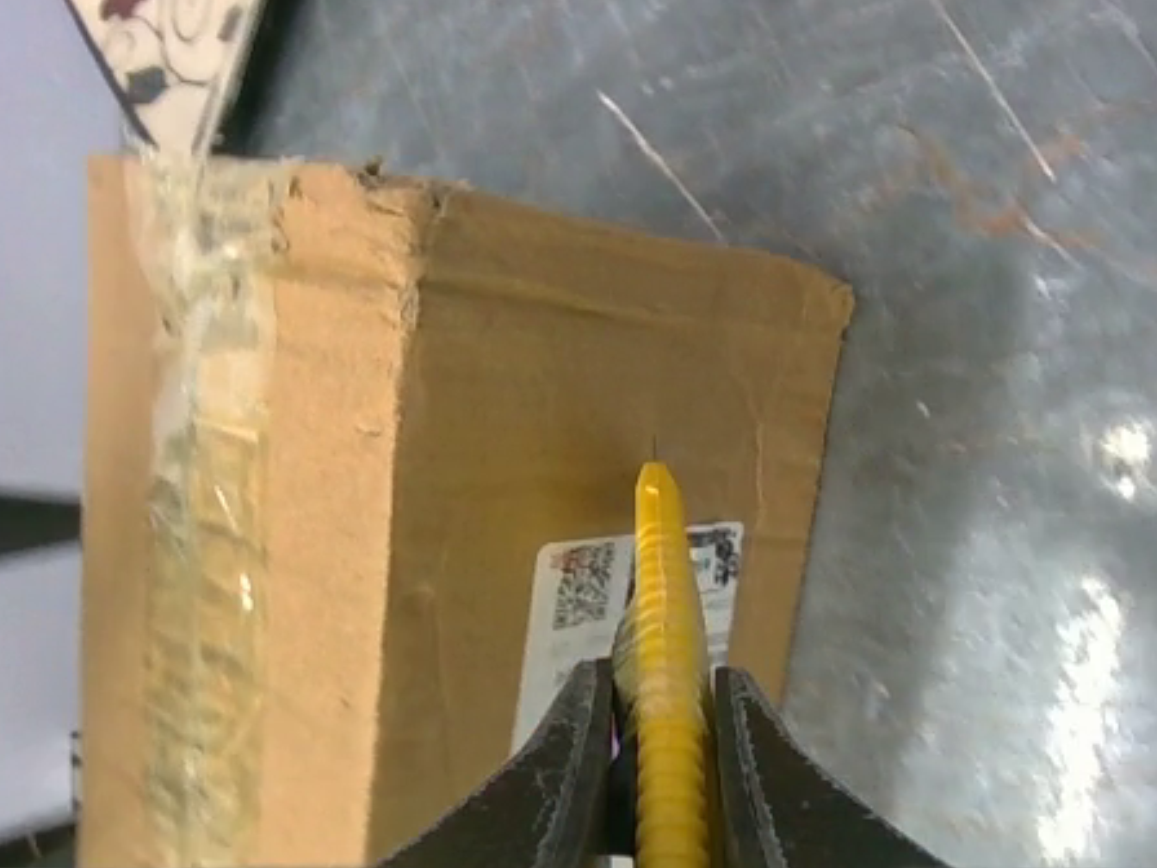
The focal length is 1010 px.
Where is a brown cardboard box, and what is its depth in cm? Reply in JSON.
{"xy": [373, 391], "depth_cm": 14.9}
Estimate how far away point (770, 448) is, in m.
0.234
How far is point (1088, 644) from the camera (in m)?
0.220
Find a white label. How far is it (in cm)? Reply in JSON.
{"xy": [579, 579], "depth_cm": 18.7}
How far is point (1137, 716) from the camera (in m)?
0.215
